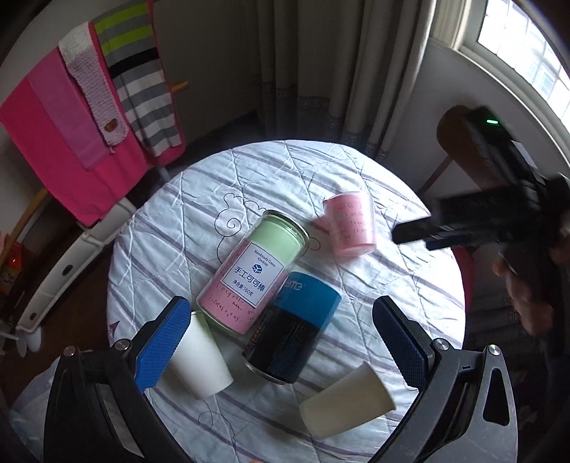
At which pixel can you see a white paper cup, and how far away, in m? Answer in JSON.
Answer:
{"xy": [197, 360], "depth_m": 0.184}

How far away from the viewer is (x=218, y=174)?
35.2 centimetres

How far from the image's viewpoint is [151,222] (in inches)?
12.36

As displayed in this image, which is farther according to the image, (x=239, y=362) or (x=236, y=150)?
(x=236, y=150)

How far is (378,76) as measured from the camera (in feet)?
1.72

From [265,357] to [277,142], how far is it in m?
0.35

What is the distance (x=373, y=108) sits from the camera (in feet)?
2.11

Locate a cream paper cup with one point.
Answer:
[347,402]

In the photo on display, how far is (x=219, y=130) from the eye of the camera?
4.480ft

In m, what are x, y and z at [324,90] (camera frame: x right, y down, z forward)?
(0.193, -0.629, 0.796)

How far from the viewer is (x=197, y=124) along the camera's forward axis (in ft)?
3.92

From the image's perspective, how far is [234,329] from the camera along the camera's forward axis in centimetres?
20.1

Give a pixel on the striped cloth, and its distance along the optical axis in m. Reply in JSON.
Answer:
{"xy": [392, 285], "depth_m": 0.264}

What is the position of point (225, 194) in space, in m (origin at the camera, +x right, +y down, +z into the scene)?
(-0.086, -0.063, 0.334)

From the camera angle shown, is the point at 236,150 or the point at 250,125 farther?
the point at 250,125

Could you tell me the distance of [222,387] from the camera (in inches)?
7.08

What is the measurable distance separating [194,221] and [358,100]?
69.6 centimetres

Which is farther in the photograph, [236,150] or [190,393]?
[236,150]

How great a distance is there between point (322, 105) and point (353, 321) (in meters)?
0.95

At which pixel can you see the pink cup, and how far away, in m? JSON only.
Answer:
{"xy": [351, 224], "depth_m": 0.249}

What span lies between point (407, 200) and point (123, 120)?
97.0 cm
